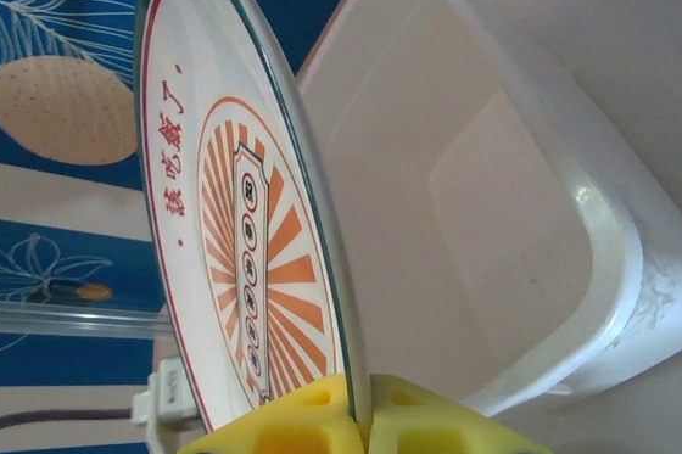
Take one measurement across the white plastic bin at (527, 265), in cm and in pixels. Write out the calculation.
Actual size ~ 36.6 cm
Edge pixels: (326, 34), (602, 388)
Size in the image = sqrt((602 - 326)**2 + (388 - 34)**2) = 449 px
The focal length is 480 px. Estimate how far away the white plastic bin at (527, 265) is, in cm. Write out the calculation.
Depth = focal length * actual size / size in the image = 480 * 36.6 / 449 = 39.1 cm
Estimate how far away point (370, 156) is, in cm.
52.4
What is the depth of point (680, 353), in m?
0.30
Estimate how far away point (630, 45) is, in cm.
37.0
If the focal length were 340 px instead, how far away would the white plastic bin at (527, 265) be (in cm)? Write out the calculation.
Depth = focal length * actual size / size in the image = 340 * 36.6 / 449 = 27.7 cm
